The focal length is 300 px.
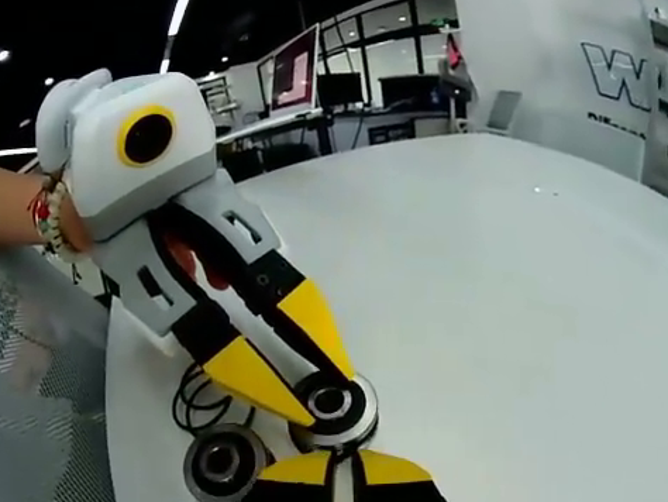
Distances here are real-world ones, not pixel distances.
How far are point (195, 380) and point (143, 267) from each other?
88 millimetres

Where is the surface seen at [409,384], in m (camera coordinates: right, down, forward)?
(0.039, 0.068, 0.140)

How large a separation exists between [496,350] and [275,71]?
1006mm

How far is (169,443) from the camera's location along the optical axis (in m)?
0.121

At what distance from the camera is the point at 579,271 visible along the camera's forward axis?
7.97 inches

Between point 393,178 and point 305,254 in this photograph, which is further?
point 393,178

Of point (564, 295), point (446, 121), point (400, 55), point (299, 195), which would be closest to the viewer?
point (564, 295)

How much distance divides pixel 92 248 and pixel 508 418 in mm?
218

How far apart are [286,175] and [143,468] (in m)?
0.550

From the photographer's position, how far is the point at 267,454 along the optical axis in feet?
0.327

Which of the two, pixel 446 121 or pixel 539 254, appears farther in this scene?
pixel 446 121

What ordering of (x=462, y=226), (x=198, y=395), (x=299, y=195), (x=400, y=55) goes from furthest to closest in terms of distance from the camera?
(x=400, y=55) > (x=299, y=195) > (x=462, y=226) > (x=198, y=395)

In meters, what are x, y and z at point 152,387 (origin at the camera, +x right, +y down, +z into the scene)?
(-0.123, 0.085, 0.158)

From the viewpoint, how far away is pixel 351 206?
373 mm

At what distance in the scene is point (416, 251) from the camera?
0.256m

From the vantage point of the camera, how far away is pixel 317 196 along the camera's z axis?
1.401 feet

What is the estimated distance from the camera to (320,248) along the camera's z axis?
0.283 meters

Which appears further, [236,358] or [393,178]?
[393,178]

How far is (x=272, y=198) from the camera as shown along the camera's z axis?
45.6 centimetres

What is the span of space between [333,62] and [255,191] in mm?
4385

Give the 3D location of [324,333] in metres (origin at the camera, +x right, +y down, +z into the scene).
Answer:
(-0.004, 0.035, 0.125)

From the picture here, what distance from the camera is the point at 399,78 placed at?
2.948 metres

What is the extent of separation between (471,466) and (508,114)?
7.467ft
